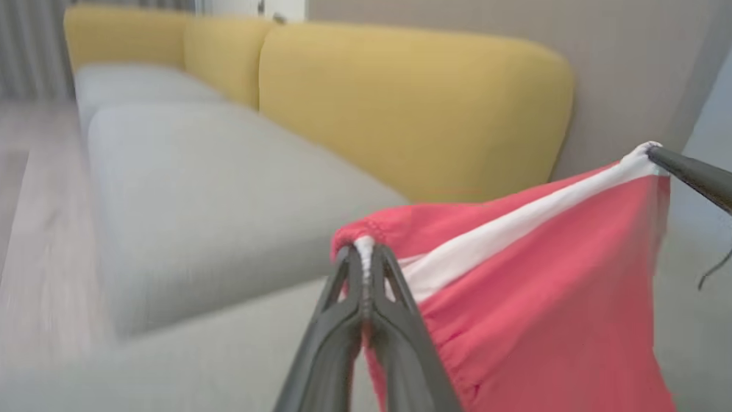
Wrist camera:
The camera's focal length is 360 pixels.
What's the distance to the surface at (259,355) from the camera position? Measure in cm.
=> 32.4 centimeters
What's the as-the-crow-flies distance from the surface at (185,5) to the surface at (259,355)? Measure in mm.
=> 3620 millimeters
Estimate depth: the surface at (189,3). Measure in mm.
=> 3111 millimeters
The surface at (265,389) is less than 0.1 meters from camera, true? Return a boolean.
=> false
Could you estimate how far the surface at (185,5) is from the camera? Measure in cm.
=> 309.0 centimeters
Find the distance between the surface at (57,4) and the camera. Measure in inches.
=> 101.8 inches
